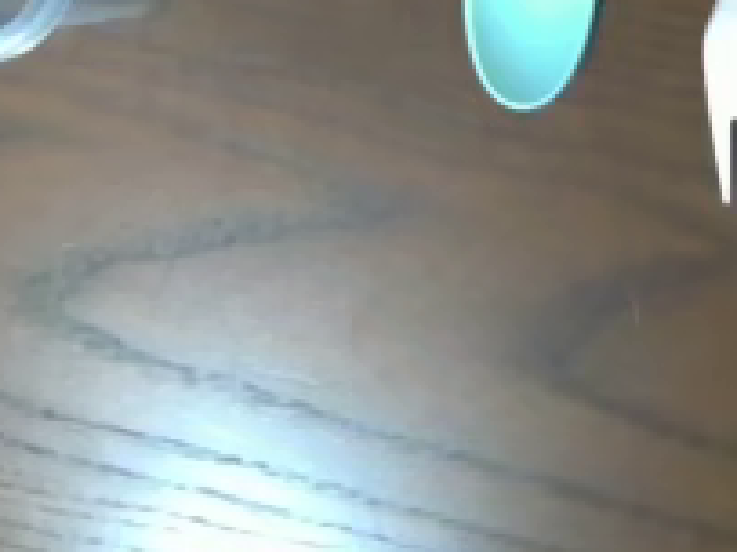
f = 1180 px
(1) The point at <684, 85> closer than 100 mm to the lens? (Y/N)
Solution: N
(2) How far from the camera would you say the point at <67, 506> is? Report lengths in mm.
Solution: ~346 mm
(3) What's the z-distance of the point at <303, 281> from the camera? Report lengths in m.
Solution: ~0.324 m
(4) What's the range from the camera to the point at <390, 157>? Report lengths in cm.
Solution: ~31.4 cm
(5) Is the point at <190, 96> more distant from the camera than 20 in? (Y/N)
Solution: N
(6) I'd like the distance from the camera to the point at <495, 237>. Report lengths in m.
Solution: ~0.314 m
